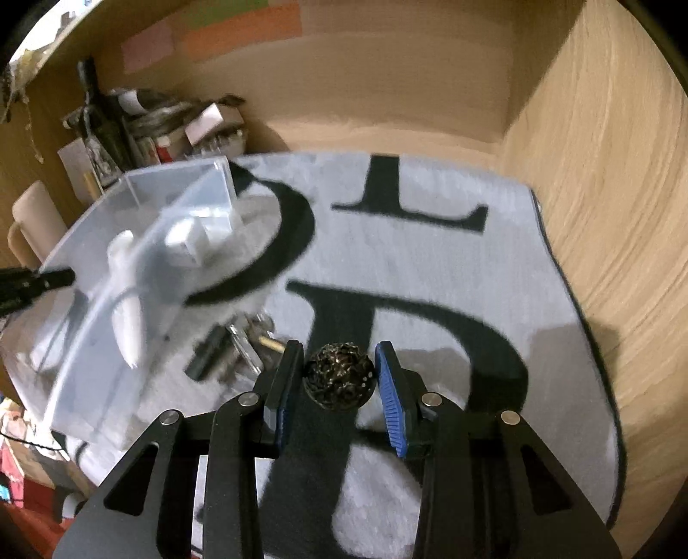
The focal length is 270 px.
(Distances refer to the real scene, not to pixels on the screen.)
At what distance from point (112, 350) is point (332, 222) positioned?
24.3 cm

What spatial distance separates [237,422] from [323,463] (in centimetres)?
8.3

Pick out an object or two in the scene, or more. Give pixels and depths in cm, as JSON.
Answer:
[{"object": "grey mat", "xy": [430, 275], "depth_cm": 20.7}, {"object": "dark openwork ball", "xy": [339, 379], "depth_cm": 10.3}]

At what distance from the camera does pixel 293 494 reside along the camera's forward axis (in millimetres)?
109

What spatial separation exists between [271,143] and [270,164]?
90mm

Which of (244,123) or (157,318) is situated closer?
(157,318)

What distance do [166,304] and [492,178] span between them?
39.1cm

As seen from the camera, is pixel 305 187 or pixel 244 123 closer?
pixel 305 187

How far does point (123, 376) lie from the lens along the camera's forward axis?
0.152 metres

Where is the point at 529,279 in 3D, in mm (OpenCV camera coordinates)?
(176, -6, 197)

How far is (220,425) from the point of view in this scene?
0.206 feet

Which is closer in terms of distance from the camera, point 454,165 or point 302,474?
point 302,474

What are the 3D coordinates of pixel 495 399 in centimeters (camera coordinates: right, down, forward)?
(10.0, 7.2, 13.5)

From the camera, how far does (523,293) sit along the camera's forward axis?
7.37 inches

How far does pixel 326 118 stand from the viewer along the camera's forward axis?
1.193 feet

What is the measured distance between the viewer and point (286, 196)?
0.293 m

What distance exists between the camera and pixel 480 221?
0.252m

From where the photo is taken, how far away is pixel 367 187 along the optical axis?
11.66 inches
